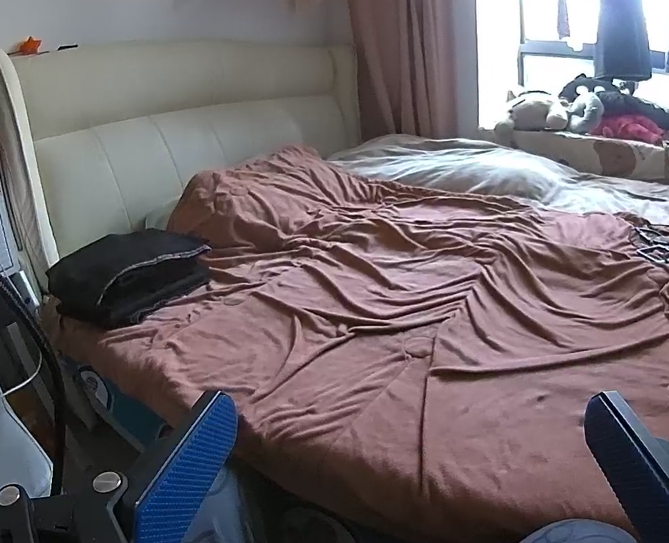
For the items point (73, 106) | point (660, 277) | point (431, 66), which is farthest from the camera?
point (431, 66)

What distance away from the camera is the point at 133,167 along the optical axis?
1.24 m

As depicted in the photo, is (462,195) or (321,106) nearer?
(462,195)

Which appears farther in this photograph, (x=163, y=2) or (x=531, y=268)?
(x=163, y=2)

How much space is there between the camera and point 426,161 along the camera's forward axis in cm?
144.0

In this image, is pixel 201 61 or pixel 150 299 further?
pixel 201 61

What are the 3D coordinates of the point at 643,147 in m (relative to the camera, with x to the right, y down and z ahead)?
(1.316, -0.564, 1.441)

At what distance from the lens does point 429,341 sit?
54.7 centimetres

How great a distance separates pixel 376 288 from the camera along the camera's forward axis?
0.73m

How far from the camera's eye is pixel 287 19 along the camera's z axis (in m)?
1.87

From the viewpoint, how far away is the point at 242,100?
5.466 feet

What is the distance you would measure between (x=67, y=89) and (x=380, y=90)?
1.42 m

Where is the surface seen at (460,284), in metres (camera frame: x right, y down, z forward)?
(0.212, 0.022, 0.700)

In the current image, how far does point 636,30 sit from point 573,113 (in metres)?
0.71

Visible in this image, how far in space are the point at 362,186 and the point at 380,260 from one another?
22.64 inches

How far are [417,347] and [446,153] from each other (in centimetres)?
120.5

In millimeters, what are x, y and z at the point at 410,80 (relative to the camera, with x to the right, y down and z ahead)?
(335, -920, 1878)

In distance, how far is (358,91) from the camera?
207.5cm

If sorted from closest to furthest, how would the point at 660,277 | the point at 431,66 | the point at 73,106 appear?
the point at 660,277
the point at 73,106
the point at 431,66

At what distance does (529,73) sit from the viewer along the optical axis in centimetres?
220.2

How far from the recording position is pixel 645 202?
1.09 meters

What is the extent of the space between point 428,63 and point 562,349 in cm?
174.0

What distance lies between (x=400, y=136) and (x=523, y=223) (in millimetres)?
1074
